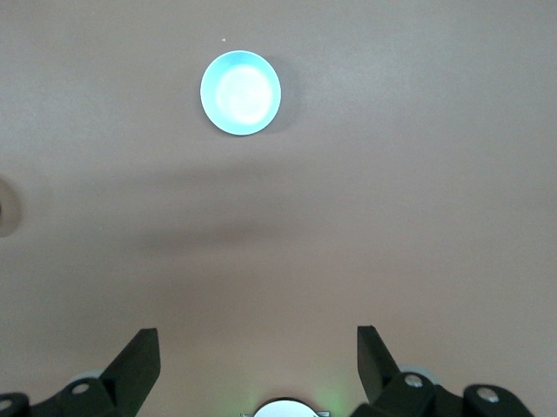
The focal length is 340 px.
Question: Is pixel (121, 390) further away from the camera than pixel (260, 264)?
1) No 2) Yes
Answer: 1

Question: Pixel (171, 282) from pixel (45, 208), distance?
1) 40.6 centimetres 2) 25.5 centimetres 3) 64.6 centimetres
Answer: 2

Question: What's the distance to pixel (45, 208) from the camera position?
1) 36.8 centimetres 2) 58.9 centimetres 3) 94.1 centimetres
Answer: 2

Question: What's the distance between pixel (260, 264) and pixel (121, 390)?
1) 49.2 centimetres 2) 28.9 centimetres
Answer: 1

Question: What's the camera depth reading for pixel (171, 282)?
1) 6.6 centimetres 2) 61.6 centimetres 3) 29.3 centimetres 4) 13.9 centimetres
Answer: 2

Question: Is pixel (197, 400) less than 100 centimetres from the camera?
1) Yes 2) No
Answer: 1

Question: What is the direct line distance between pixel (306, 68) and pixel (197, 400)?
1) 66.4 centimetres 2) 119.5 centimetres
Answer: 1

